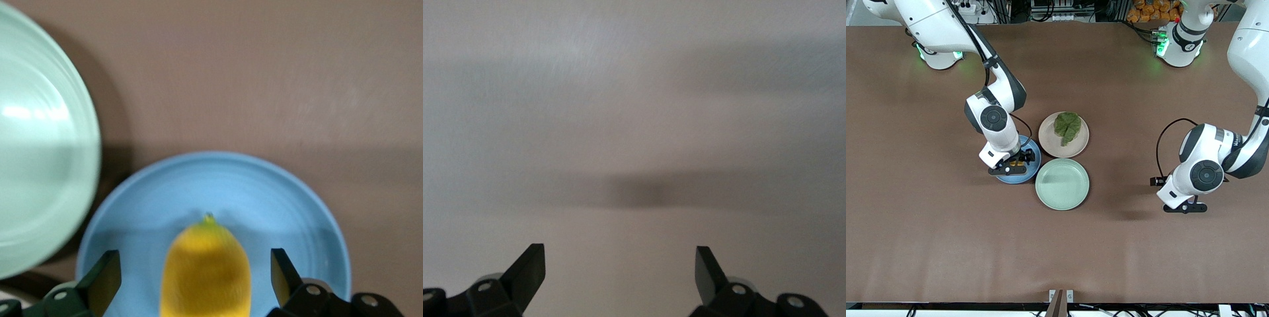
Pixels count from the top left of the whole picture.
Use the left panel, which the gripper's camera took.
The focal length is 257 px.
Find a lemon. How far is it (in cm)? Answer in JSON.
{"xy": [205, 270], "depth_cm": 15.6}
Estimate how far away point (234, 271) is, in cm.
16.2
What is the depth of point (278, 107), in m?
0.20
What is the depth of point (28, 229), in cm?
20.0
